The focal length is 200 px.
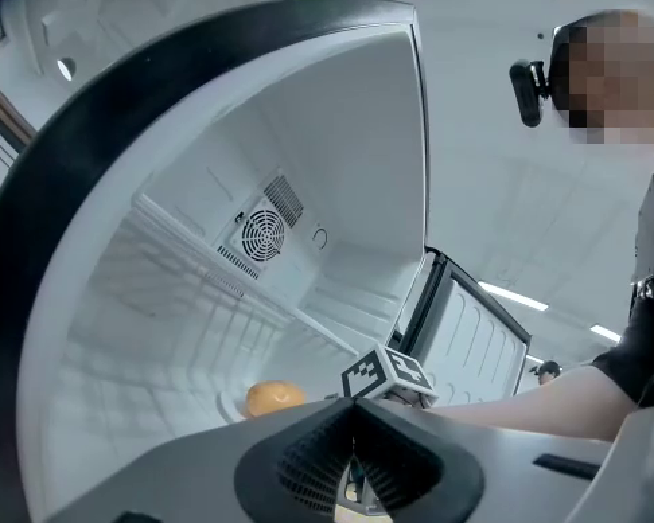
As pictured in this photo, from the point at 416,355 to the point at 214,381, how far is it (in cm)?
35.4

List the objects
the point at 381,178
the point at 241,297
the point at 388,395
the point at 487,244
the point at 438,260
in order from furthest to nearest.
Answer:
the point at 487,244 > the point at 438,260 > the point at 241,297 > the point at 381,178 > the point at 388,395

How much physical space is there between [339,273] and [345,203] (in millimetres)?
151

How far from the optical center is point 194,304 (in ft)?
0.868

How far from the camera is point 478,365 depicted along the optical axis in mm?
345

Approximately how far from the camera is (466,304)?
1.232 feet

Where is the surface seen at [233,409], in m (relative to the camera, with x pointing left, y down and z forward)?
(0.151, 0.221, 0.251)

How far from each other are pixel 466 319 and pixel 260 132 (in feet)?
1.686

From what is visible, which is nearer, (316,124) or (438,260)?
(316,124)

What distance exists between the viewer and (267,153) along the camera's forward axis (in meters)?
0.299

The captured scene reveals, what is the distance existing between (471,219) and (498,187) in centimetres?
75.9

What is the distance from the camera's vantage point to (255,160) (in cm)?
28.7

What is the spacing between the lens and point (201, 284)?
270mm

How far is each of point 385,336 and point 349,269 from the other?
16.7 cm

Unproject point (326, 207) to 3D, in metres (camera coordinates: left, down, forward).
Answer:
(0.002, -0.108, 0.408)

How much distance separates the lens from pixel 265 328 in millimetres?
381

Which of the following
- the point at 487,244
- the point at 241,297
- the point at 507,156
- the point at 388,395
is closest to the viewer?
the point at 388,395

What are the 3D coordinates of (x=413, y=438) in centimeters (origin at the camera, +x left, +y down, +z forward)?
(-3.0, 6.3, 5.1)

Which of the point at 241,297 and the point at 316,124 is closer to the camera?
the point at 316,124

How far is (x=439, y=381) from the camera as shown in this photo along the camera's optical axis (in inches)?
12.42

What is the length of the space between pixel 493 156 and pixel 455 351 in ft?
9.910

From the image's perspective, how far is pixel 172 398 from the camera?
19.2 cm

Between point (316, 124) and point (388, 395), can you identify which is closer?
point (388, 395)
